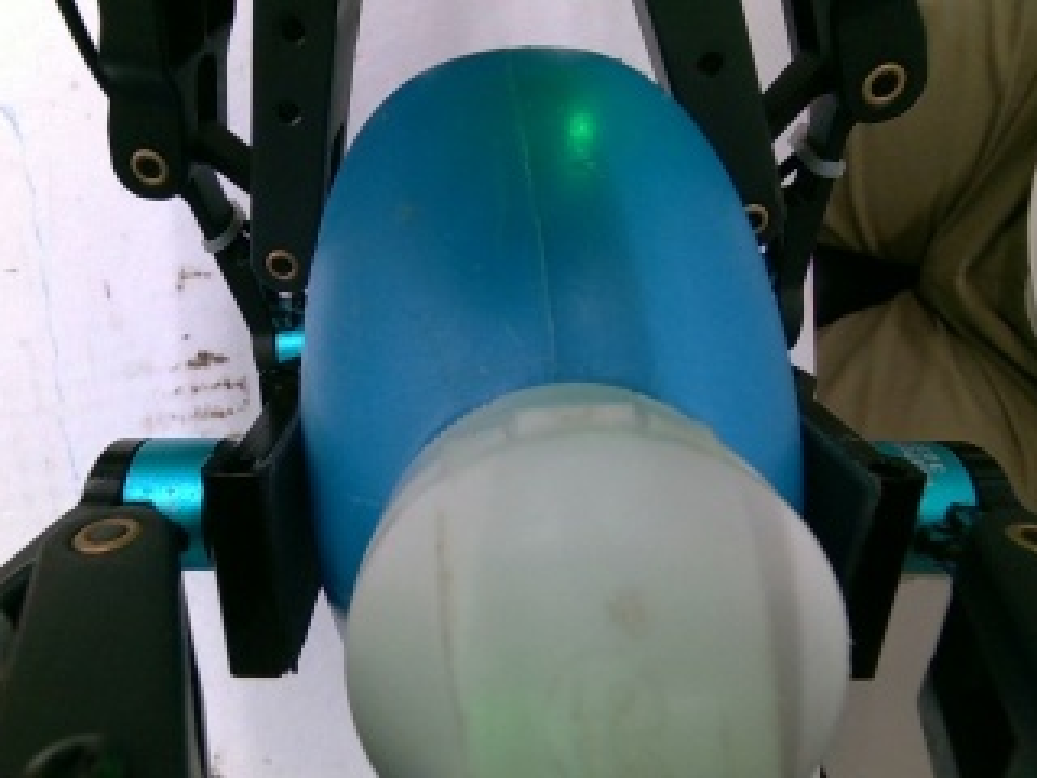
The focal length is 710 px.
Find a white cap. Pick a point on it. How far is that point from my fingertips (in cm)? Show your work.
Where the fingertips would meet: pixel (527, 435), depth ≈ 11.4 cm
White cap: pixel (597, 627), depth ≈ 5.4 cm
Forward = object depth − fingertip depth = 5.4 − 11.4 = -6.0 cm
Right of the fingertips ≈ 0.0 cm
Down from the fingertips ≈ 1.1 cm
Straight-line distance = √(forward² + right² + down²) = √((-6.0)² + 0.0² + 1.1²) = 6.1 cm
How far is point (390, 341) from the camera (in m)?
0.076
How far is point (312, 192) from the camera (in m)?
0.104
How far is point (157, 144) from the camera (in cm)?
10.3
